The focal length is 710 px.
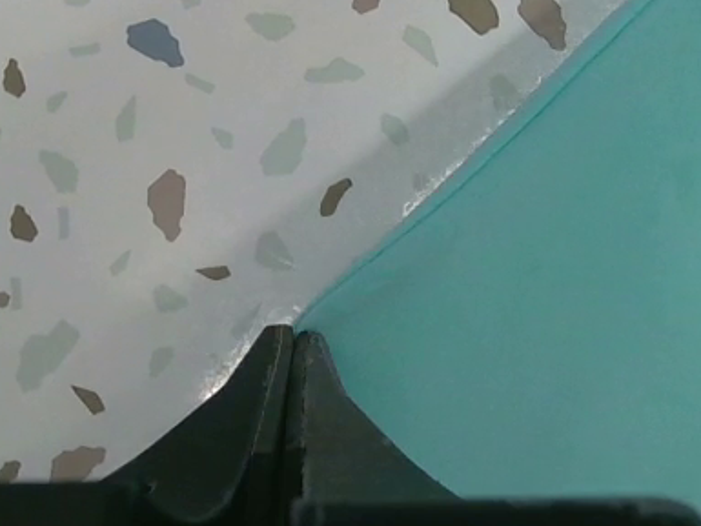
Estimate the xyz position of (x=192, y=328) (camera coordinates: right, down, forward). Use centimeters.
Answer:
(-5.1, 2.1, 22.6)

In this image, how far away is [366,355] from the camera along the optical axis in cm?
22.4

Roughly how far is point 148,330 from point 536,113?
5.55 inches

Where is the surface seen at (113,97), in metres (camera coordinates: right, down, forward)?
(-0.078, -0.054, 0.228)

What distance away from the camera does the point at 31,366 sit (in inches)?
8.98

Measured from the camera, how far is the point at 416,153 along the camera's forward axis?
0.735 feet

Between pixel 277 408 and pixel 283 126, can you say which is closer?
pixel 277 408

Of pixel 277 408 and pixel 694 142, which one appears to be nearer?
pixel 277 408

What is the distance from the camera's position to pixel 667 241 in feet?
0.724

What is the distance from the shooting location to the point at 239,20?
0.744 ft

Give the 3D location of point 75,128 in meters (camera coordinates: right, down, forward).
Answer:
(-0.090, -0.044, 0.229)

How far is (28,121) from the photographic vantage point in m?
0.229

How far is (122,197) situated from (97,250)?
0.019m

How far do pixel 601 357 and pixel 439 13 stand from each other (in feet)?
0.391

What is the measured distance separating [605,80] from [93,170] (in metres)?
0.166

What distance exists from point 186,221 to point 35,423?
8.1 centimetres

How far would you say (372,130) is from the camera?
0.225 m

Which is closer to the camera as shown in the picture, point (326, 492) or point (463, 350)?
point (326, 492)

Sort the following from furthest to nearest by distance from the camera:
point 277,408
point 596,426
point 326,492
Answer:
point 596,426 → point 277,408 → point 326,492

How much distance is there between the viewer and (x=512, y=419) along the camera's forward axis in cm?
22.0

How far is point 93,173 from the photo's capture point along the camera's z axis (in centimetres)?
22.8

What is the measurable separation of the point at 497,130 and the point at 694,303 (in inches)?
3.16

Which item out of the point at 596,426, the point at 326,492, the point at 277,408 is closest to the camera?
the point at 326,492
